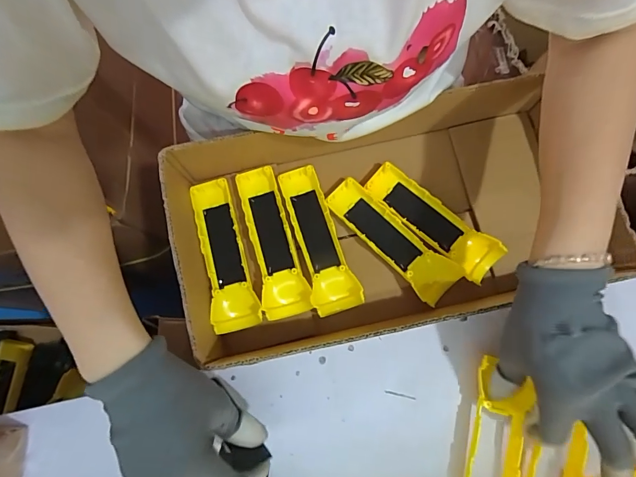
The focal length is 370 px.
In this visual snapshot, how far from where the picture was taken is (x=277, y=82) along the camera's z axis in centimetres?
27.1

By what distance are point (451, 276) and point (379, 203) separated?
0.111 meters

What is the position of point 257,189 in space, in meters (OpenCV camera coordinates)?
(-0.069, -0.055, 0.426)

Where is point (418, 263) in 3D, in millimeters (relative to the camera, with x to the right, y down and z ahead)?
(109, 28, 408)

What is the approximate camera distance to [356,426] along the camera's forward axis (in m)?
0.344

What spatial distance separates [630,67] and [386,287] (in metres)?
0.279

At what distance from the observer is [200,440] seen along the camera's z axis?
0.836ft

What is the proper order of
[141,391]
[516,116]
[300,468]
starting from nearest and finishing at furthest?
[141,391]
[300,468]
[516,116]

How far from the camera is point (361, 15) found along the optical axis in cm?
23.4

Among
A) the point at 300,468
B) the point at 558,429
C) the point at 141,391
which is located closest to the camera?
the point at 141,391

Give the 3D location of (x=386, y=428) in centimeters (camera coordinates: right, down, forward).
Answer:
(6.4, 17.7, 34.5)

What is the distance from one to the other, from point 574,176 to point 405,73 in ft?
0.496

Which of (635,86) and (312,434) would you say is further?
(312,434)

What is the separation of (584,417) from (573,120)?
224 millimetres

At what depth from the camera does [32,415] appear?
35.2 centimetres

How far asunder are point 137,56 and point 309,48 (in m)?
0.140

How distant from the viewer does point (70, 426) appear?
356mm

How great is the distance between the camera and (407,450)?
1.114ft

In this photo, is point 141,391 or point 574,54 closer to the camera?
point 141,391

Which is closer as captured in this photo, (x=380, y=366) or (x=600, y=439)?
(x=600, y=439)

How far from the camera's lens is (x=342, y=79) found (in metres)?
0.266

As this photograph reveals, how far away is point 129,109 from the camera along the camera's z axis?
58.7 centimetres

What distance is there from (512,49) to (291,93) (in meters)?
0.415
